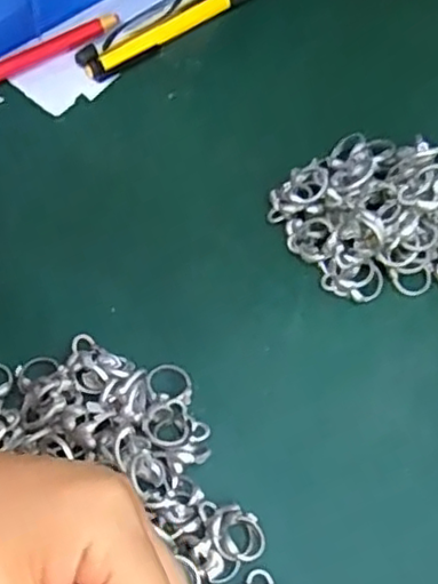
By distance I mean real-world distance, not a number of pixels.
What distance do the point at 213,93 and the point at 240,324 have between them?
0.441 feet

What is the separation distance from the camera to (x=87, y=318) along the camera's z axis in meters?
0.33

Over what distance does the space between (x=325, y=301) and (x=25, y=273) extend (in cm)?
14.6

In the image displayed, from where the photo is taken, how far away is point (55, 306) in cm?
33.0

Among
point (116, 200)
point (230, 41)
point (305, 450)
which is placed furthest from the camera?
point (230, 41)

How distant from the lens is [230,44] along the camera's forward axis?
405 millimetres

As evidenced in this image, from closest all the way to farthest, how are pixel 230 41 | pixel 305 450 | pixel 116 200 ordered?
pixel 305 450, pixel 116 200, pixel 230 41

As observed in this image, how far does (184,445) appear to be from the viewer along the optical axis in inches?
11.61

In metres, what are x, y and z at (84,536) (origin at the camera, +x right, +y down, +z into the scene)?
(-0.039, 0.070, 0.188)

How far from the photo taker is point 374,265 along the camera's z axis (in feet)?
1.12

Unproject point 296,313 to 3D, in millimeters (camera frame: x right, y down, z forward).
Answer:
(36, 12, 341)

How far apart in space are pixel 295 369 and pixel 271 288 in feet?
0.14

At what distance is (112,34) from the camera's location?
39.1 cm

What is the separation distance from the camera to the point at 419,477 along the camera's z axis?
12.39 inches

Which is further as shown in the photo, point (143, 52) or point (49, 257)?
point (143, 52)

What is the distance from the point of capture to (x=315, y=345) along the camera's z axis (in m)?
0.34

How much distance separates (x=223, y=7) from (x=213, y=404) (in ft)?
0.74

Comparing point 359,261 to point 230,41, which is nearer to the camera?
point 359,261

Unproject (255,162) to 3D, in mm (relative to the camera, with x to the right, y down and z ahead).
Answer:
(17, -65, 379)

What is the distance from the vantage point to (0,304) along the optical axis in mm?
327

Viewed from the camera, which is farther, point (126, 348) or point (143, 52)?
point (143, 52)

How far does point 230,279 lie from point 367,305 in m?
0.07

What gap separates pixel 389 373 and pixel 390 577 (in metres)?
0.09
